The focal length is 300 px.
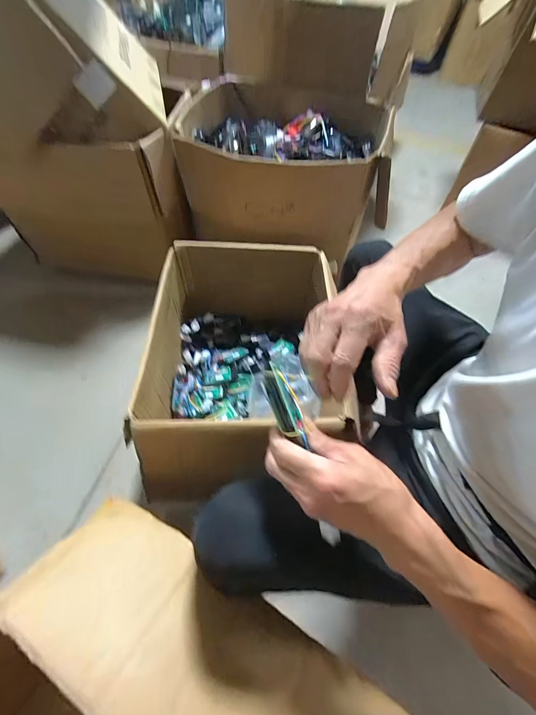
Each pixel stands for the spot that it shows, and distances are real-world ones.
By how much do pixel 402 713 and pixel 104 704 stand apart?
0.38 meters

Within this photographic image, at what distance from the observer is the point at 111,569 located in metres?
0.44

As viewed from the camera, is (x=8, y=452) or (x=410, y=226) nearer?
(x=8, y=452)

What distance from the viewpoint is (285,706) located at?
1.207 feet

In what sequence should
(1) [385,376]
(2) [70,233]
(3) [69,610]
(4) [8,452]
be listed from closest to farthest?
(1) [385,376] < (3) [69,610] < (4) [8,452] < (2) [70,233]

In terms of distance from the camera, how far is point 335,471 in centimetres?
25.2

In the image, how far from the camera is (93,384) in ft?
3.69

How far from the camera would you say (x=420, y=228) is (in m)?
0.42

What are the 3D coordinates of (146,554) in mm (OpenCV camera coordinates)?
(-188, 303, 464)

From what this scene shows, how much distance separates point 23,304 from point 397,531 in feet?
4.74

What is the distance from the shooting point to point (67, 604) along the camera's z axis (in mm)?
395

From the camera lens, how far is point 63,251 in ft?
3.85

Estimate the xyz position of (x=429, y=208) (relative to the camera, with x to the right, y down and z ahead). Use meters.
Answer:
(1.000, -0.923, 1.868)

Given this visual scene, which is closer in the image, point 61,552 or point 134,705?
point 134,705

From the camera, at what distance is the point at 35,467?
0.94m

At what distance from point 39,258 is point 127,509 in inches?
44.24

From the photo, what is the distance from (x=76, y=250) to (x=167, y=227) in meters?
0.37

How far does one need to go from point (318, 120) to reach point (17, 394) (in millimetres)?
1351

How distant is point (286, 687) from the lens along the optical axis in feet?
1.25

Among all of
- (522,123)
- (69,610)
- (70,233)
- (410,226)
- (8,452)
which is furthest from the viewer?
(410,226)

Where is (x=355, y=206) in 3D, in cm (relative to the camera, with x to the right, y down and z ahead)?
(28.2, -48.6, 96.7)

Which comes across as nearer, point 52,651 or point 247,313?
point 52,651

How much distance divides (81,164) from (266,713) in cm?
122.7
